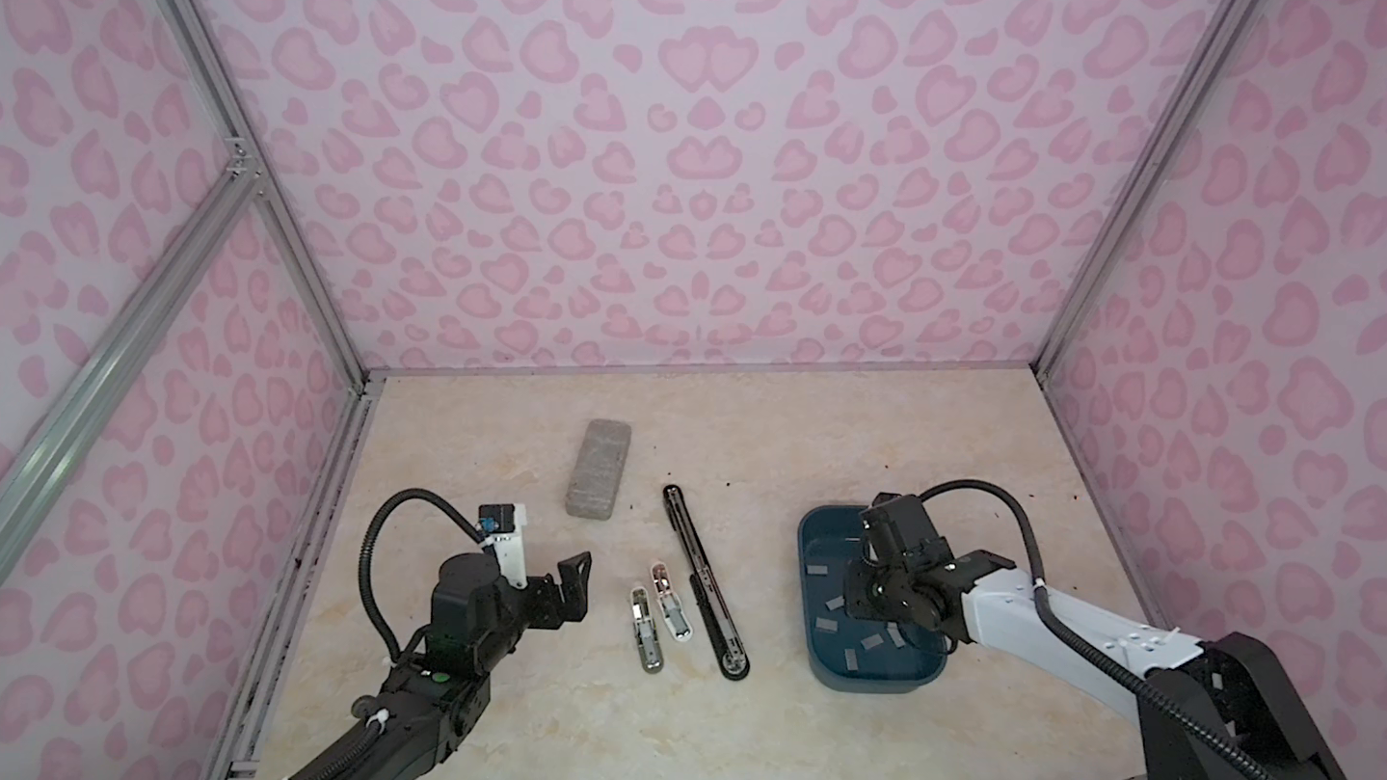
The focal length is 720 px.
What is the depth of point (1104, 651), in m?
0.508
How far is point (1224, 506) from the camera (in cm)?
90.8
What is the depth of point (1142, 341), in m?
1.037
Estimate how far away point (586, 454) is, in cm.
108.7
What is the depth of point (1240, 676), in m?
0.479
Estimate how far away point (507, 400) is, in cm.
121.1
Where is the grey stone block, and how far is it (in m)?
(594, 483), 1.050 m
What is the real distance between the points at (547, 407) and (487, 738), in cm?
52.6
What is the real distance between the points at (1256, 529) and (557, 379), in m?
0.979
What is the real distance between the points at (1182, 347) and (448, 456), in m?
1.050
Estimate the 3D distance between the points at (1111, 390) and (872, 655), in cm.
58.4
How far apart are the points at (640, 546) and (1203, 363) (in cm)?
77.3
